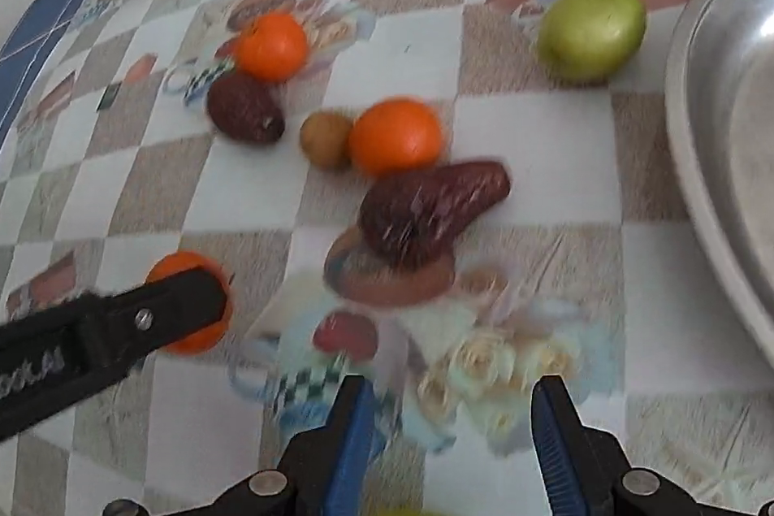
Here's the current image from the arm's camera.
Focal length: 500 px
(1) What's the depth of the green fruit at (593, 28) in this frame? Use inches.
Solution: Looks like 6.6 in.
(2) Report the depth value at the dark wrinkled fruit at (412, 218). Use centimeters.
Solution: About 16.1 cm from the camera.
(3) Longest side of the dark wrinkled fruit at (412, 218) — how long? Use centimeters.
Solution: About 5.5 cm, I think.
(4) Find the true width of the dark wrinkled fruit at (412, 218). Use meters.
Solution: 0.027 m
